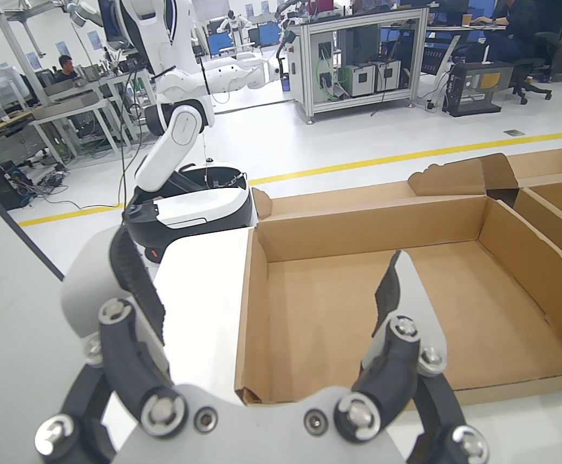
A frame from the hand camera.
Depth check: is point column 4, row 104 in front of the box @ column 464, row 304 from the camera's point of view? Return a boolean.
false

What depth does the camera see point column 58, row 204 at (m)? Tell me briefly.
Estimated at 2.24 m.

For the log: distance between the box @ column 464, row 304 and point column 426, row 392 (m)? Tell me briefly.
Somewhere around 0.28 m.

Please report the distance between the lens and point column 505, row 126. In m, please. Tell me briefly.
The depth is 2.30 m.

Which has the larger depth value, point column 1, row 114 or point column 426, row 392? Tell me briefly.
I'd go with point column 1, row 114.

please estimate depth for point column 197, row 117
In m, please. Tell me briefly.
Around 1.17 m.

Straight-line distance, point column 412, row 135 to point column 1, row 114 (m)? Tell me briefly.
Close to 4.22 m.

Point column 412, row 135 — depth (m)? Tell me briefly.
Point column 412, row 135 sits about 2.36 m away.

